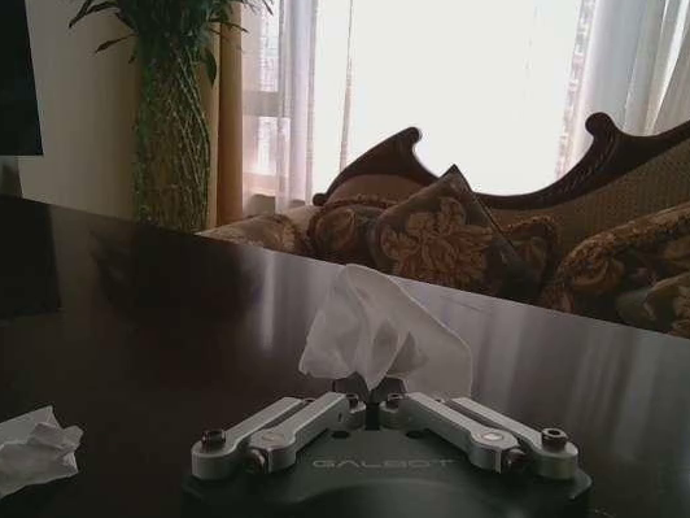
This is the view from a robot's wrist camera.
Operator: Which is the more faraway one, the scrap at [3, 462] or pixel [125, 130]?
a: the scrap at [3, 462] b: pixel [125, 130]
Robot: b
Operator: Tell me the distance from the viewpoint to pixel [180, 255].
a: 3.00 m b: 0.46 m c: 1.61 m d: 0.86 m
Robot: b
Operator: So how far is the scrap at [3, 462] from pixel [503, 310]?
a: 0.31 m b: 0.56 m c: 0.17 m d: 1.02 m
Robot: a
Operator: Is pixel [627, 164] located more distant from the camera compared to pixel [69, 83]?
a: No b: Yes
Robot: a
